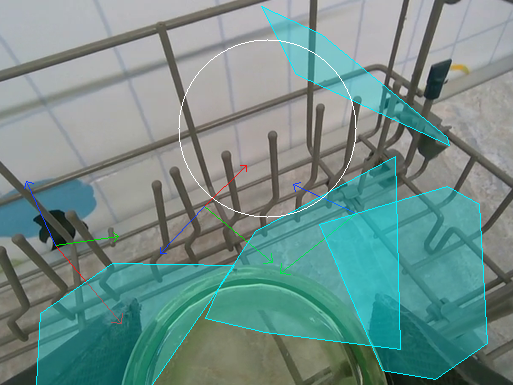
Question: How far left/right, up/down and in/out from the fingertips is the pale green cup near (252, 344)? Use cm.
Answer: Left by 0.1 centimeters, then down by 0.3 centimeters, then back by 0.7 centimeters

